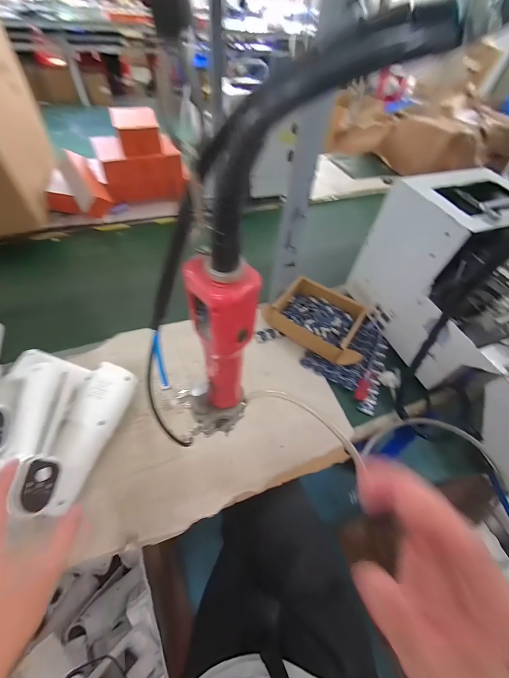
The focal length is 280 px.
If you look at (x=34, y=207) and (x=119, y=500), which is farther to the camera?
(x=34, y=207)

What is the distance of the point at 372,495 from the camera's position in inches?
8.27

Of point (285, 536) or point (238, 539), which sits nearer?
point (285, 536)

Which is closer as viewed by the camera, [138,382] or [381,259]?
[138,382]

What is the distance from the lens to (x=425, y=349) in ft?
1.100

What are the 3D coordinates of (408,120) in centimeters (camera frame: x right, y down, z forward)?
(54.4, -77.4, 98.4)

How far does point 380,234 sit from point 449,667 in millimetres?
574

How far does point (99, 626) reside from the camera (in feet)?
2.121

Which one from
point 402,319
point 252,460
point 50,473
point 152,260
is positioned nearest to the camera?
point 50,473

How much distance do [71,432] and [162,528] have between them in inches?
7.38

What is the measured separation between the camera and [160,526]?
399 mm

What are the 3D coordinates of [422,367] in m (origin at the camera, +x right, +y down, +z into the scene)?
(0.323, 0.055, 0.534)

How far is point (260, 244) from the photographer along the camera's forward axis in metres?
0.862

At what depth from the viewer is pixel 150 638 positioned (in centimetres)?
62.9

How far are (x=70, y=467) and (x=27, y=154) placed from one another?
74.0cm

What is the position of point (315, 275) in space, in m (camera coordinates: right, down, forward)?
(0.292, -0.302, 1.320)

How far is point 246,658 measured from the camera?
39.5cm

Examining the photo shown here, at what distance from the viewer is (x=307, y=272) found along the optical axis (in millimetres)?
1325

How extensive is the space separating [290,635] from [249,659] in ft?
0.250

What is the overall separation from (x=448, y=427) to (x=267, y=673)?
17.14 inches

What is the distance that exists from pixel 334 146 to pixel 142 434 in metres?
1.483

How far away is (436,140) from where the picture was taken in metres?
0.902

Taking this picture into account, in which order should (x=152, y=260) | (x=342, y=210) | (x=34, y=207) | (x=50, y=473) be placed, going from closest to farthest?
(x=50, y=473)
(x=34, y=207)
(x=152, y=260)
(x=342, y=210)
